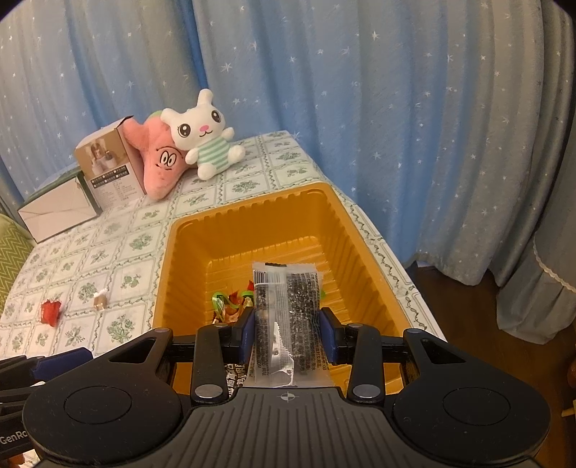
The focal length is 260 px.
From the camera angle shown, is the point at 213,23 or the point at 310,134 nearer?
the point at 213,23

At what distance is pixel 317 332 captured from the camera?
0.429 feet

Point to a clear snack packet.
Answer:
(286, 324)

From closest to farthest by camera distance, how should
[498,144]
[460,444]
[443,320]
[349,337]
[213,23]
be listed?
[460,444], [349,337], [213,23], [498,144], [443,320]

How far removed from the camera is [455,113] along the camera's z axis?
657 millimetres

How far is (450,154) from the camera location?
77.1 cm

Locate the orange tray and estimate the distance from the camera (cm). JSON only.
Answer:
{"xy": [252, 230], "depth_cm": 35.4}

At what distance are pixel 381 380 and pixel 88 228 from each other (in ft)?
2.230

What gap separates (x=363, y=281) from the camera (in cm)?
23.8

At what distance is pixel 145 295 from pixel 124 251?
0.135 meters

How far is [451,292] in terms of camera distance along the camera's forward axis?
1.076 metres

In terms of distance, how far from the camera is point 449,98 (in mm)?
626

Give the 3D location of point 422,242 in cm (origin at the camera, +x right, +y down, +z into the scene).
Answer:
(59.7, -3.3, 108.4)

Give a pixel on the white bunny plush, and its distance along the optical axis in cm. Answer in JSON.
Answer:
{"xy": [202, 133], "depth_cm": 49.2}

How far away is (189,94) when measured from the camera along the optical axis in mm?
606

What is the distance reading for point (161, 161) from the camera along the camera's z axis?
524 millimetres

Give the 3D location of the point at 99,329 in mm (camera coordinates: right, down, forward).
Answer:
(-266, 114, 303)

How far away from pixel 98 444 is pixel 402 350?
91 mm

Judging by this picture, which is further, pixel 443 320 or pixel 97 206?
pixel 443 320

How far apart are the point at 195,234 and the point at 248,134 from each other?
47.2 centimetres
